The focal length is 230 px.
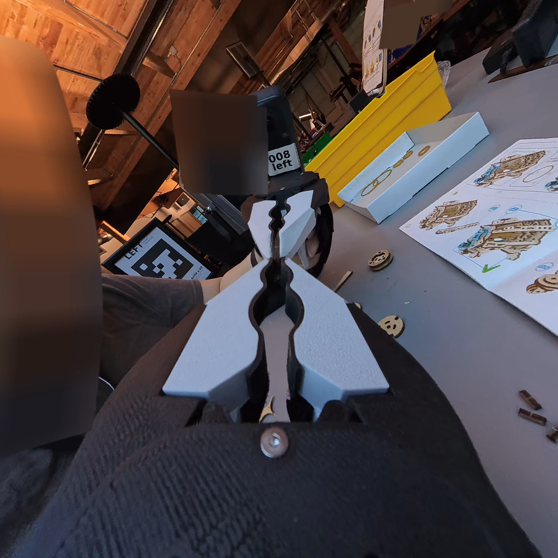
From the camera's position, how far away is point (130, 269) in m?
0.796

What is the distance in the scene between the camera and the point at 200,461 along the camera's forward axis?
47mm

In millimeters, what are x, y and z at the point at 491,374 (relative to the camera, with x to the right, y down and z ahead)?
(120, 54, 132)

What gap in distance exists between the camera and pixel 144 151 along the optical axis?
15.753ft

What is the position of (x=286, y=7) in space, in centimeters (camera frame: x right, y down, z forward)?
(12.7, -432.1, 372.1)

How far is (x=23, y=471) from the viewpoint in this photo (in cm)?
22.1

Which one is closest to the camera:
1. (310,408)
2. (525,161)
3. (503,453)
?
(503,453)

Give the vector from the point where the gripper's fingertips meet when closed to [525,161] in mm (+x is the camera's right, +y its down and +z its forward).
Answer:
(236, -99, 69)

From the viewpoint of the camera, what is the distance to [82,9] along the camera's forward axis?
8.331 ft

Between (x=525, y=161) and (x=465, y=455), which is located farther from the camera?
(x=525, y=161)

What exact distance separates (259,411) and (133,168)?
6162 mm

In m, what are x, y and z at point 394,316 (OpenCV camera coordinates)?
(0.101, 0.033, 0.205)

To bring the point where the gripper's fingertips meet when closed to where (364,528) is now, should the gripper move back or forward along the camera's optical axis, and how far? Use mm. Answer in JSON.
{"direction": "back", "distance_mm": 114}

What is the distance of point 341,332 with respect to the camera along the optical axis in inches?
3.24

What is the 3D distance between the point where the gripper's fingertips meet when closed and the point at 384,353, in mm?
94

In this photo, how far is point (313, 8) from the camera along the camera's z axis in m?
4.828

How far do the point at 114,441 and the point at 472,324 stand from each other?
198 mm

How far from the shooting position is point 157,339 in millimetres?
374

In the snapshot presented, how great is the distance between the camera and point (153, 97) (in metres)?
4.283

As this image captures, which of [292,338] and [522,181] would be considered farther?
[522,181]

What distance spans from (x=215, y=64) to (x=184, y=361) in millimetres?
5663

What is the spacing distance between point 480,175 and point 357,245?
0.499 feet

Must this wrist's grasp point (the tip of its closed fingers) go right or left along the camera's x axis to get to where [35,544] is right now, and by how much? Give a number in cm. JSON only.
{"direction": "left", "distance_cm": 4.1}

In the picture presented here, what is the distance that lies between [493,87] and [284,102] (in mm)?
411

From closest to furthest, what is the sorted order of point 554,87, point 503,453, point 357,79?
1. point 503,453
2. point 554,87
3. point 357,79

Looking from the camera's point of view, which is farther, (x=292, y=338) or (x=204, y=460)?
(x=292, y=338)

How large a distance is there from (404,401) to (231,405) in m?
0.048
